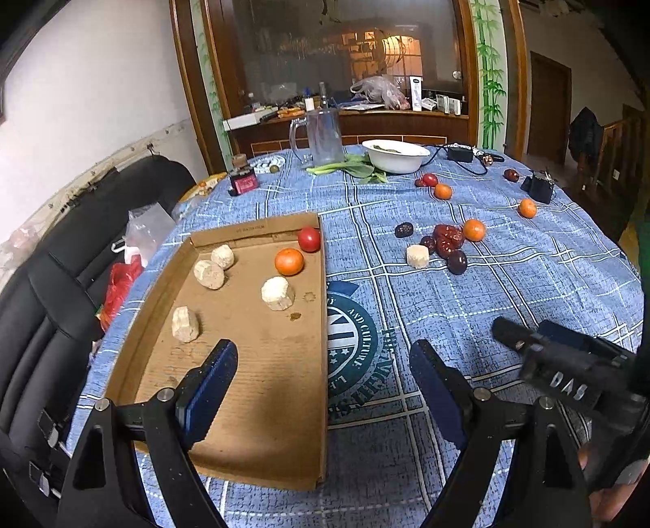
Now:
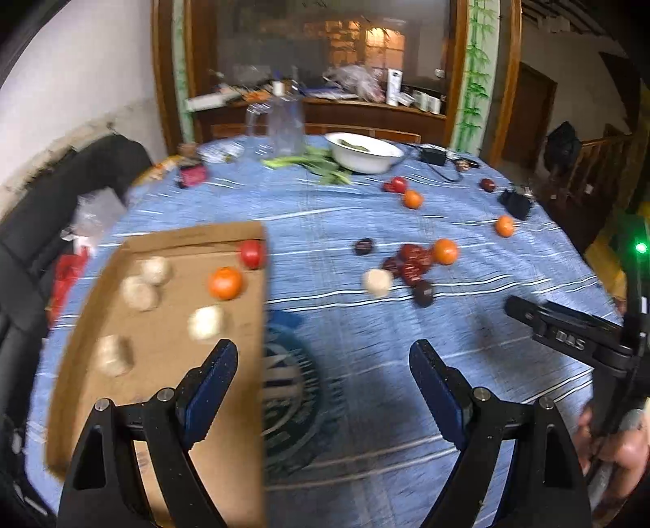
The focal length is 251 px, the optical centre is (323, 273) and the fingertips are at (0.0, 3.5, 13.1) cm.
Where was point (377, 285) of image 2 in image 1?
[417, 258]
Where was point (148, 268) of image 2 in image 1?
[215, 255]
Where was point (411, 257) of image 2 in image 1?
[444, 234]
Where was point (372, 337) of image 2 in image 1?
[416, 297]
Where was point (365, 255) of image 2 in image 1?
[405, 237]
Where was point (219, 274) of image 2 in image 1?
[283, 254]
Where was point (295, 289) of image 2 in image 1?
[349, 265]
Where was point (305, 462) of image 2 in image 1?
[363, 400]
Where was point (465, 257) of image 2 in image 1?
[493, 235]
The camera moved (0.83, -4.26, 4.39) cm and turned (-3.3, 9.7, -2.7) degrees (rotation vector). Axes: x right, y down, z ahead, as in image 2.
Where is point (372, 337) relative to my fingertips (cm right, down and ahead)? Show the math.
Match in image 1: (416, 297)
Lens distortion: small
With the camera's turn undone = (416, 297) rotated by (3.3, -9.7, 2.7) degrees = (369, 285)
Disparity in y = 285 − 337 = -52 px
Pixels from centre = 285 − 273 = 12 px
Depth = (focal length × move down − pixels from centre × move ahead) ÷ disparity = (251 × (-4.26) − 12 × 4.39) ÷ (-52) = (-1069.26 − 52.68) ÷ (-52) = -1121.94 ÷ (-52) = 21.6 cm
Right of the camera ≈ 4.3 cm
Down from the camera ≈ 5.7 cm
From the fingertips = (right, down, depth) − fingertips = (4.3, 5.7, 21.6) − (0.0, 3.5, 13.1) = (4.3, 2.2, 8.5) cm
If I closed now, would that point be between the fingertips? no
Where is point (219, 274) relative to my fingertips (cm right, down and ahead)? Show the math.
Match in image 1: (283, 254)
Lens distortion: small
With the camera's turn undone = (283, 254) rotated by (3.3, -9.7, 2.7) degrees = (239, 235)
Disparity in y = 235 − 274 = -39 px
Pixels from centre = 235 − 273 = -38 px
Depth = (focal length × move down − pixels from centre × move ahead) ÷ disparity = (251 × (-4.26) − (-38) × 4.39) ÷ (-39) = (-1069.26 − (-166.82)) ÷ (-39) = -902.44 ÷ (-39) = 23.1 cm
Right of the camera ≈ -10.3 cm
Down from the camera ≈ 0.1 cm
From the fingertips = (right, down, depth) − fingertips = (-10.3, 0.1, 23.1) − (0.0, 3.5, 13.1) = (-10.3, -3.4, 10.0) cm
If I closed now, would that point be between the fingertips? no
